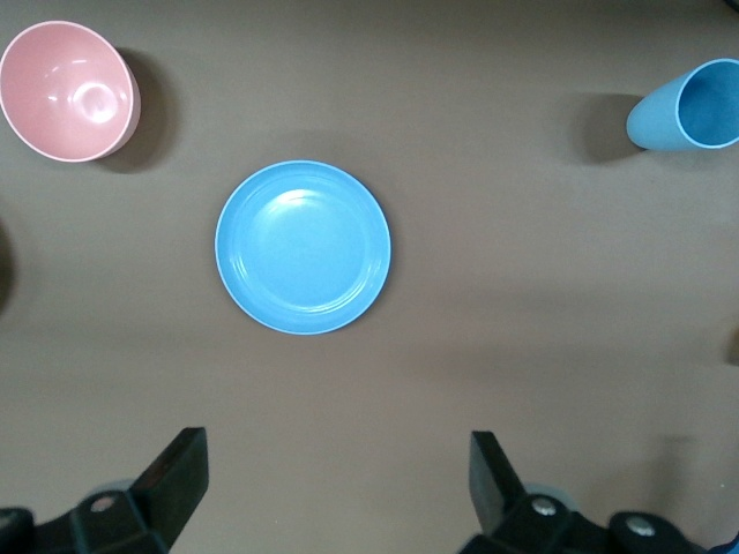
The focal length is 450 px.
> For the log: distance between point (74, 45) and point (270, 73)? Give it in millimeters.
199 mm
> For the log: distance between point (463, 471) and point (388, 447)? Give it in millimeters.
104 mm
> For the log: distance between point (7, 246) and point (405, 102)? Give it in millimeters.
499 mm
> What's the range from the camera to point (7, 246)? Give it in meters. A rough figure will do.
0.53 m
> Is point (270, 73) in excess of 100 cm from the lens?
Nope
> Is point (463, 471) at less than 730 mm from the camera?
Yep
